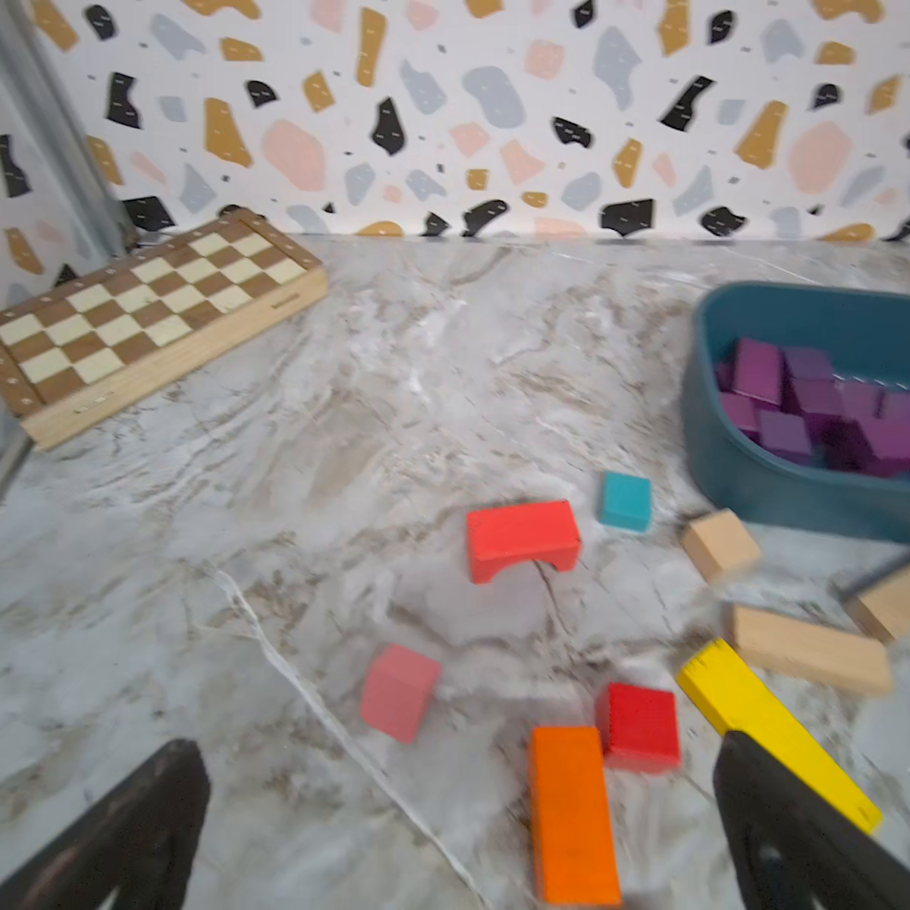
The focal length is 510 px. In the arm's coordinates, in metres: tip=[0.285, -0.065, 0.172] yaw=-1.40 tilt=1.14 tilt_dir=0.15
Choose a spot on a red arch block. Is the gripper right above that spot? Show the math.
Red arch block: pixel (517, 532)
Going straight down, the gripper lands at: (447, 840)
Error right in the image ~ 0.034 m
Error up in the image ~ 0.125 m
Image right, in the arm's axes = (cos(yaw), sin(yaw)) = (cos(-1.40), sin(-1.40)) = (0.170, -0.985)
Image up, in the arm's axes = (-sin(yaw), cos(yaw)) = (0.985, 0.170)
Move = error right * image right + error up * image up = 0.034 * (0.170, -0.985) + 0.125 * (0.985, 0.170) = (0.129, -0.012) m
Target = tip + move = (0.285, -0.065) + (0.129, -0.012) = (0.414, -0.077) m
Distance to move = sqrt(0.129**2 + (-0.012)**2) = 0.130 m
Lined up (within 0.02 m)? 0.130 >= 0.02, so no
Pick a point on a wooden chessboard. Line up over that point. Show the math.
Wooden chessboard: pixel (77, 352)
Going straight down, the gripper lands at: (447, 840)
Error right in the image ~ -0.258 m
Error up in the image ~ 0.257 m
Image right, in the arm's axes = (cos(yaw), sin(yaw)) = (cos(-1.40), sin(-1.40)) = (0.170, -0.985)
Image up, in the arm's axes = (-sin(yaw), cos(yaw)) = (0.985, 0.170)
Move = error right * image right + error up * image up = -0.258 * (0.170, -0.985) + 0.257 * (0.985, 0.170) = (0.209, 0.298) m
Target = tip + move = (0.285, -0.065) + (0.209, 0.298) = (0.494, 0.233) m
Distance to move = sqrt(0.209**2 + 0.298**2) = 0.364 m
Lined up already (within 0.02 m)? 0.364 >= 0.02, so no
